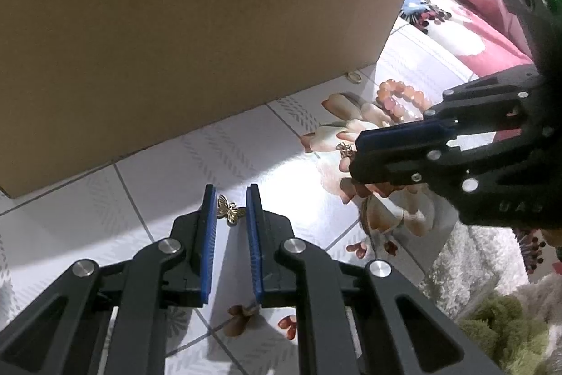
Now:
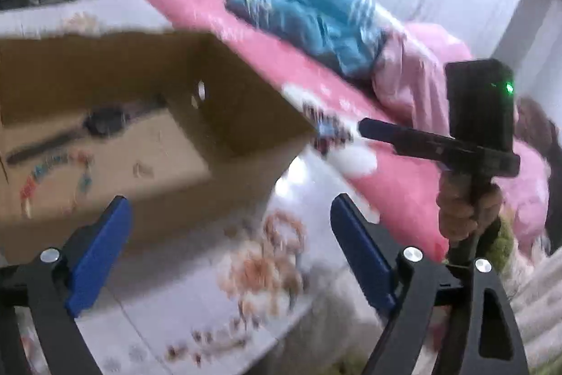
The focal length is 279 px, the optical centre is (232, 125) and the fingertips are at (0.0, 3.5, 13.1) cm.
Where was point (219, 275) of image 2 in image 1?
[324, 168]
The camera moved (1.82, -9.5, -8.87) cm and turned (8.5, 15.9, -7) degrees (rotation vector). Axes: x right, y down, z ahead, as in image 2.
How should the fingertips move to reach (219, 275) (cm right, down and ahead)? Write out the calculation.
In image 1: (324, 168)
Lens distortion: too large to triangulate
Depth ≈ 24.2 cm
Right of the camera ≈ -1.3 cm
Down from the camera ≈ 14.5 cm
Offset = (right, down, depth) - fingertips = (-1.3, 14.5, 24.2) - (0.0, 3.5, 13.1) = (-1.3, 11.0, 11.1) cm
Is that point where the fingertips would close? no
